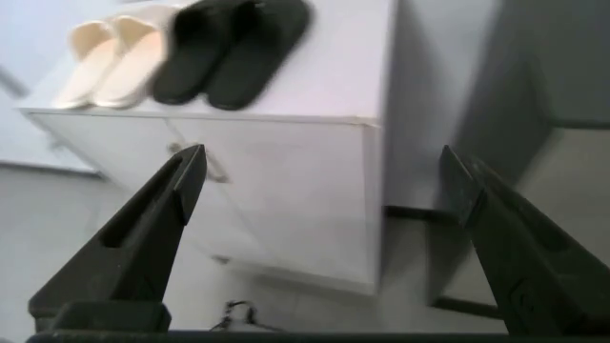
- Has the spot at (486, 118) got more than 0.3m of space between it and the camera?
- Yep
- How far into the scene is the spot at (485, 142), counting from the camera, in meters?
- 0.46m
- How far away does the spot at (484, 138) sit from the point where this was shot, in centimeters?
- 46cm
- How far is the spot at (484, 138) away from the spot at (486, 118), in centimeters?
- 3cm
